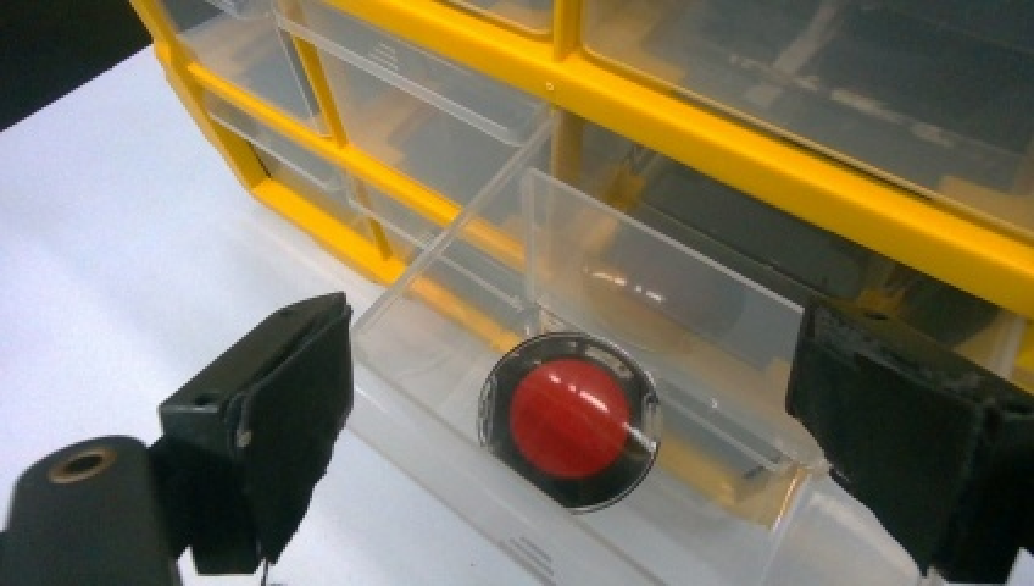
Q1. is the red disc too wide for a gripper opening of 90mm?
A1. No.

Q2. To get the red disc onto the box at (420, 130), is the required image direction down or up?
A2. up

